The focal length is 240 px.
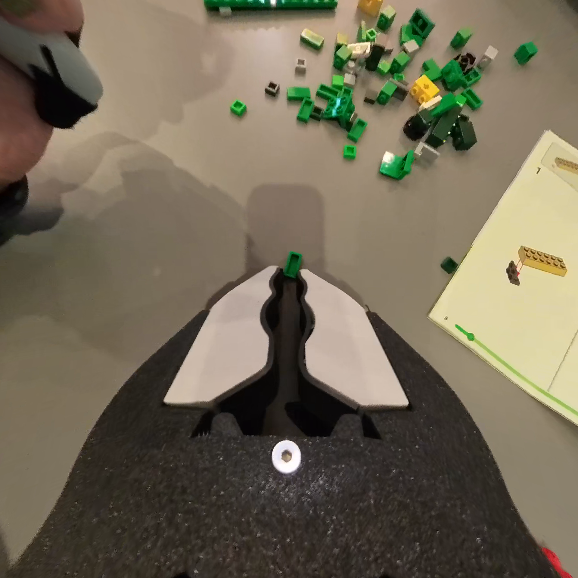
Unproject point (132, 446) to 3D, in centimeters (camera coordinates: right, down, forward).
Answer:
(-3.5, 3.5, 5.4)

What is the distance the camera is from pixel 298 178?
0.525 ft

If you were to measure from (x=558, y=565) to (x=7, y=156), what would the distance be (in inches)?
13.40

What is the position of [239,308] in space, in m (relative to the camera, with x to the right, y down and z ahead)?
(-0.020, 0.008, 0.096)

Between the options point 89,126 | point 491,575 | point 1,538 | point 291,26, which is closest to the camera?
point 491,575

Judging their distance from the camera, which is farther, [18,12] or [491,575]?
[18,12]

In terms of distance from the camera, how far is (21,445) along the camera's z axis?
0.123 meters

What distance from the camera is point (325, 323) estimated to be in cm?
8.9

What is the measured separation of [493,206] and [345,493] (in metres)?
0.206

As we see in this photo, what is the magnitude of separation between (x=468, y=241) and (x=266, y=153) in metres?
0.148

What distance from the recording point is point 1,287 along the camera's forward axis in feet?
0.438

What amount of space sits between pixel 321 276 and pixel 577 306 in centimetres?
17.1

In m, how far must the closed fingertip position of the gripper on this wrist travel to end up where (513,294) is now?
0.148

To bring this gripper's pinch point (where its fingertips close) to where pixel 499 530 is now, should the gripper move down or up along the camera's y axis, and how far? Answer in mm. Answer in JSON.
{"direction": "down", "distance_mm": 53}

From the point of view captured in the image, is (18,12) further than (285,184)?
No

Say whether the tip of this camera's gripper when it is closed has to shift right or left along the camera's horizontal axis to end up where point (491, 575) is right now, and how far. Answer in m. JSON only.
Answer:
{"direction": "right", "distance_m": 0.030}

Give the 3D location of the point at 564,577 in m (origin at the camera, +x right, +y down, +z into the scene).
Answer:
(0.148, 0.155, 0.130)

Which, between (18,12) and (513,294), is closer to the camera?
(18,12)

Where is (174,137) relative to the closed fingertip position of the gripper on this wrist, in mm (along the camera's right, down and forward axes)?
(-74, -89, 13)

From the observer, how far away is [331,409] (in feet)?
0.226

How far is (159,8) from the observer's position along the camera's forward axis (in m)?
0.170

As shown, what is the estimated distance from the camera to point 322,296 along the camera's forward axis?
10.4 centimetres

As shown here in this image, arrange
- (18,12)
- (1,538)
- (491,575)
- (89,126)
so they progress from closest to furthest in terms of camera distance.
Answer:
(491,575) → (18,12) → (1,538) → (89,126)

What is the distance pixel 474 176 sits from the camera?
0.172 metres

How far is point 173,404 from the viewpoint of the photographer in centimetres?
6.3

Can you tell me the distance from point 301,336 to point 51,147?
0.191 meters

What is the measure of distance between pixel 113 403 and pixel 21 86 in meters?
0.137
